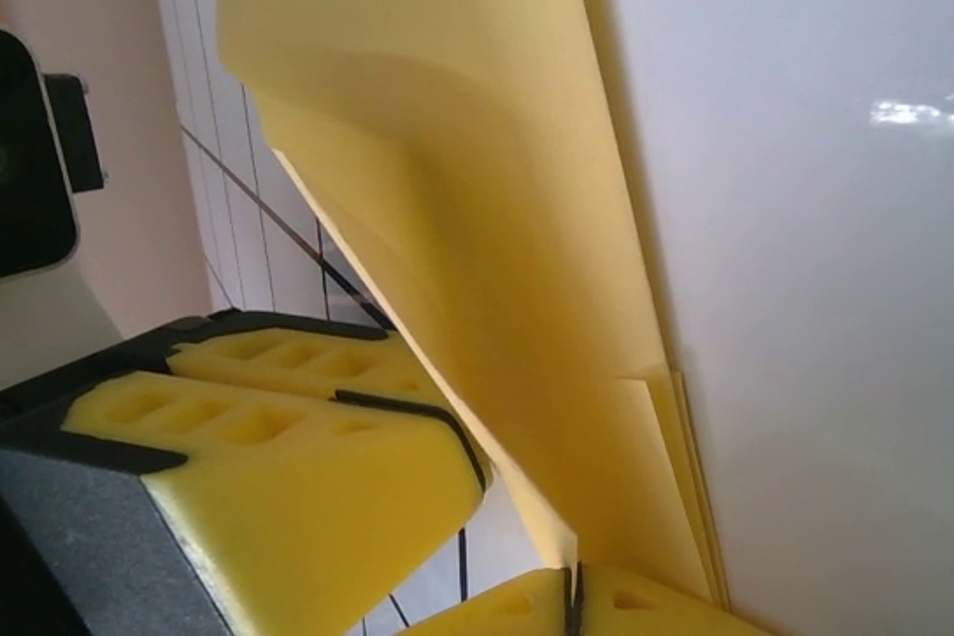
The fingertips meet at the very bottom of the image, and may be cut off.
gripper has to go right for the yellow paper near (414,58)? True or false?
False

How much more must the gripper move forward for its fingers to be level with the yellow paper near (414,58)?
36 mm

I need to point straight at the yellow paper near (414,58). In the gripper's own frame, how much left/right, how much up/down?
23 mm left / 66 mm up

